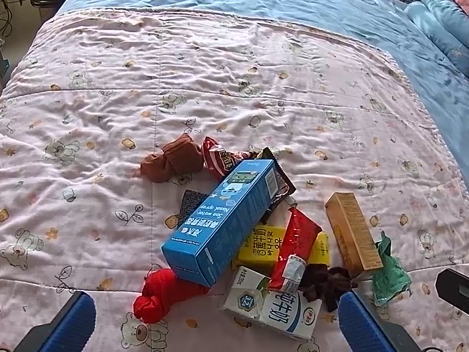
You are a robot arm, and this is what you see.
Looking at the image, the white box @ (290, 314) is positioned relative to the blue carton @ (205, 243) in this vertical direction: down.
If the robot picked up the white box @ (290, 314), it would carry it to the blue carton @ (205, 243) by moving it to the left in the frame.
